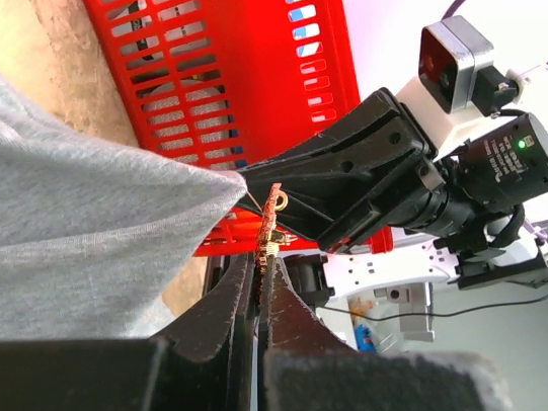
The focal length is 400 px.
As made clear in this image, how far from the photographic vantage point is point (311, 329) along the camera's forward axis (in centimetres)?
7.9

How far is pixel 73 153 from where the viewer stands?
0.214m

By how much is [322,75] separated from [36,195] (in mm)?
255

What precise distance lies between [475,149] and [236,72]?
8.75 inches

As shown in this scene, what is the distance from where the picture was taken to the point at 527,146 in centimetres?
25.5

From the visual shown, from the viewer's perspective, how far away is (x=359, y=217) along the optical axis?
0.845 ft

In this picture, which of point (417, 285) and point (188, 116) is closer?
point (188, 116)

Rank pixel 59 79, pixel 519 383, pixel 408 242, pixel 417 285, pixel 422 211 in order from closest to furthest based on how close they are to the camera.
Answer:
pixel 422 211 < pixel 59 79 < pixel 408 242 < pixel 417 285 < pixel 519 383

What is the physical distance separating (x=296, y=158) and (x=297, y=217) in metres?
0.046

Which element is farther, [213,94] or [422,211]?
[213,94]

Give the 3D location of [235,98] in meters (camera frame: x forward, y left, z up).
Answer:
(0.387, 0.038, 0.105)

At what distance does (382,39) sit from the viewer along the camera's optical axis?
0.662 meters

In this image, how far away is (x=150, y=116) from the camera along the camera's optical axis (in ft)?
1.342

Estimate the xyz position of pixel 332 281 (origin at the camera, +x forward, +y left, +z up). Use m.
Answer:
(0.562, -0.084, -0.109)

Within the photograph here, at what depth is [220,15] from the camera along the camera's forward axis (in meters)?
0.355

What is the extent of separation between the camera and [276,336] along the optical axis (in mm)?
76

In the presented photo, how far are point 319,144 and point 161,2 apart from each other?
22.4 centimetres

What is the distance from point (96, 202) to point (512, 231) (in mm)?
329

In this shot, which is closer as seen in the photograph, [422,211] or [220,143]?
[422,211]

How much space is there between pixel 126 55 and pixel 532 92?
0.347 meters

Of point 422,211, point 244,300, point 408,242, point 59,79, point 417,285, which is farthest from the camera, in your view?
point 417,285

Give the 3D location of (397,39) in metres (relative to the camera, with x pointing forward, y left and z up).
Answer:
(0.661, -0.211, 0.283)

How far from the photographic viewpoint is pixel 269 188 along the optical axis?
0.249m
